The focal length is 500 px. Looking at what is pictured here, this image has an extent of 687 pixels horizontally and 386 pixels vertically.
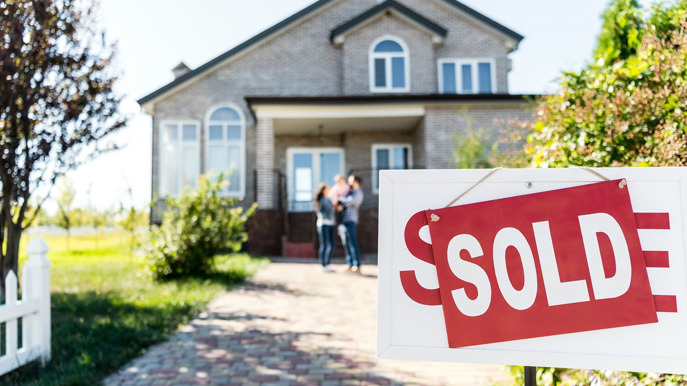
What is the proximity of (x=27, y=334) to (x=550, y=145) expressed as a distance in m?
4.21

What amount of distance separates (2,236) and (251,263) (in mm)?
6118

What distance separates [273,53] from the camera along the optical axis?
16.5 m

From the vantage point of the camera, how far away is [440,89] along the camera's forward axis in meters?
16.2

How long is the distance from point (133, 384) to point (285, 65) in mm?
14133

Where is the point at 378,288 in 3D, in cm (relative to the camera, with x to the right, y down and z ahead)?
(12, 31, 162)

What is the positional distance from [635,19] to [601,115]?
148 cm

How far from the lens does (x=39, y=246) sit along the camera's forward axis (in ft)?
12.7

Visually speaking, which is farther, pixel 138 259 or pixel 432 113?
pixel 432 113

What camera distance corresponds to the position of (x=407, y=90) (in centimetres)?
1579

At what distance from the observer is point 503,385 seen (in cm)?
333

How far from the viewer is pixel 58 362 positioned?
3896 millimetres

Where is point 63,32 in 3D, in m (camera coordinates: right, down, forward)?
(-3.01, -1.72, 5.33)

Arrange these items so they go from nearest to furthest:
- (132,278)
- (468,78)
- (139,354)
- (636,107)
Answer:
(636,107) < (139,354) < (132,278) < (468,78)

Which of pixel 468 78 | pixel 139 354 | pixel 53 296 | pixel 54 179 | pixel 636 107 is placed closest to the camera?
pixel 636 107

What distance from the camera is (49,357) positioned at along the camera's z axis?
391 cm

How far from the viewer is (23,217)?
5.09m

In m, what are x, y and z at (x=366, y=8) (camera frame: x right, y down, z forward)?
(0.81, -6.39, 17.16)

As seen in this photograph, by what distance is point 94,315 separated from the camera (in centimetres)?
555

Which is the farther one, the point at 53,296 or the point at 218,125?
the point at 218,125

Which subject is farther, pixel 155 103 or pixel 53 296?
pixel 155 103

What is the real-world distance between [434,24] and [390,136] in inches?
149

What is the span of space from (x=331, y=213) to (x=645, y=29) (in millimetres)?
6722
